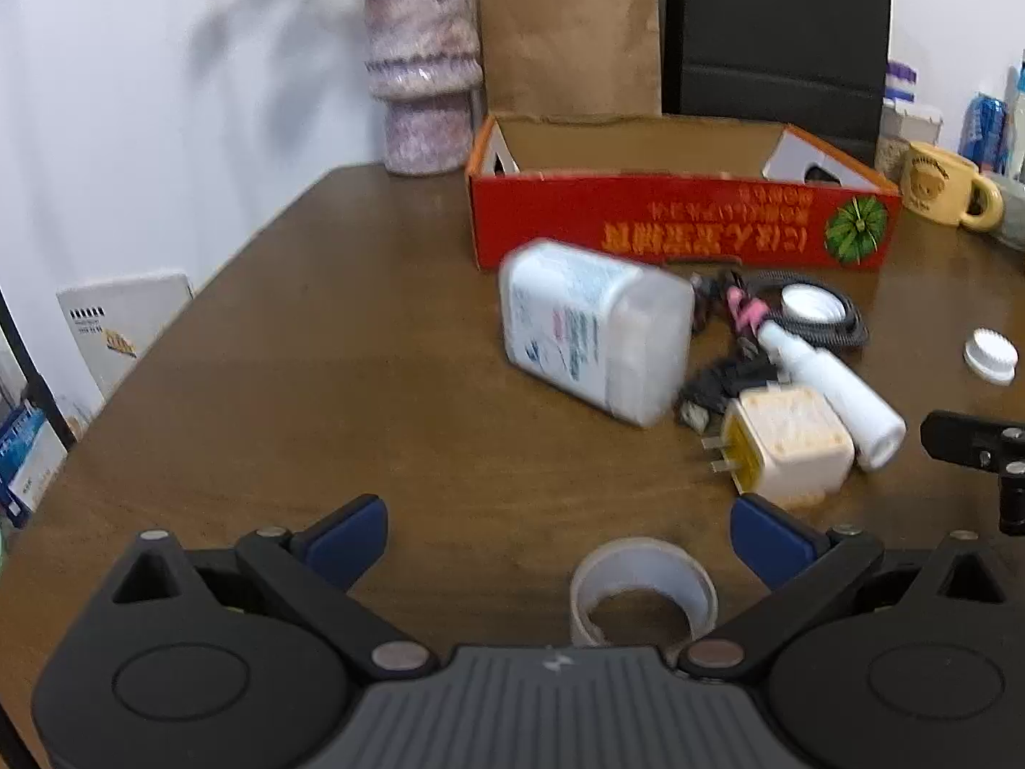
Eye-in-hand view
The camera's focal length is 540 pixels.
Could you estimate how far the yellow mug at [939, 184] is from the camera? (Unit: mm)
~484 mm.

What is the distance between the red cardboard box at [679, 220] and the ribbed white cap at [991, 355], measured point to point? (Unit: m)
~0.235 m.

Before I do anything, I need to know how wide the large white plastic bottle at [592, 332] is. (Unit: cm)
~9.2 cm.

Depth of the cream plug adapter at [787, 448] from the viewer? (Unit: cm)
~18.9 cm.

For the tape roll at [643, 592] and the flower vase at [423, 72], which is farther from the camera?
The flower vase.

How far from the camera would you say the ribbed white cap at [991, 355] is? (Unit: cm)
~26.5 cm.

